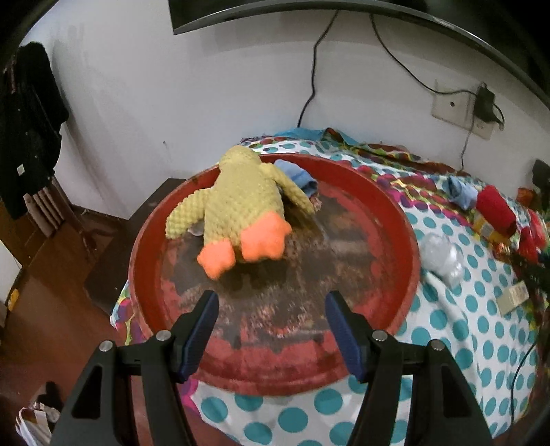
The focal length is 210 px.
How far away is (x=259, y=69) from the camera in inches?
14.35

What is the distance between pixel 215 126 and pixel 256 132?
12.3 centimetres

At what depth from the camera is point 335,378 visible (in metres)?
0.120

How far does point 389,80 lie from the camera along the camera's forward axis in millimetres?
287

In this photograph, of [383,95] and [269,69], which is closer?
[383,95]

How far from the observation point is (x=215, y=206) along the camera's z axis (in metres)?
0.212

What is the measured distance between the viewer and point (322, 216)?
0.285 meters

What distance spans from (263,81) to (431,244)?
458 millimetres

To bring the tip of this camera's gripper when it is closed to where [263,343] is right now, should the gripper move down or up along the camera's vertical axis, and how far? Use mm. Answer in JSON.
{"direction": "down", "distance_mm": 65}

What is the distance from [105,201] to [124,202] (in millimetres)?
335

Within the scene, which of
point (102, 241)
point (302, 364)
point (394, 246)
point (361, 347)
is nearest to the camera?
point (361, 347)

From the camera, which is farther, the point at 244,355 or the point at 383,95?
the point at 383,95

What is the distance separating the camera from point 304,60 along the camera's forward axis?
0.321m

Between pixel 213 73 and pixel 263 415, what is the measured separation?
2.077 ft

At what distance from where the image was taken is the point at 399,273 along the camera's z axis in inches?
7.90

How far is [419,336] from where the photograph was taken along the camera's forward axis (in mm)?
159

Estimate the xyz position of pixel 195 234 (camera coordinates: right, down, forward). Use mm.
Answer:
(-105, -3, 281)

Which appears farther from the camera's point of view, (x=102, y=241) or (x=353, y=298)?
(x=102, y=241)

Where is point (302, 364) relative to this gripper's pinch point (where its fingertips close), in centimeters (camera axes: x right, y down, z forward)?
(2.8, 8.0, 3.3)

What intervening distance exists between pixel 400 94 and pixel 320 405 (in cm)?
51.8

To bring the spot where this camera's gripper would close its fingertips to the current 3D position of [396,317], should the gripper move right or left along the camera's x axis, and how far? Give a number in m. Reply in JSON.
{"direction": "right", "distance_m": 0.104}

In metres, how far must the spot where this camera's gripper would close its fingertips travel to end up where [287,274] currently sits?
0.102

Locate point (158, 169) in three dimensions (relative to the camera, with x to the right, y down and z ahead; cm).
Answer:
(-44.5, -26.7, 72.2)

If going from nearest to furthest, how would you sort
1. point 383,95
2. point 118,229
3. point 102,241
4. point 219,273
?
point 219,273 < point 383,95 < point 102,241 < point 118,229

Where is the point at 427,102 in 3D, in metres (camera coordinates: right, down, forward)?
(0.326, -0.281, 0.280)

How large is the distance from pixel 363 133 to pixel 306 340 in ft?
1.420

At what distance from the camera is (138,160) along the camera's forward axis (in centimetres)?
72.2
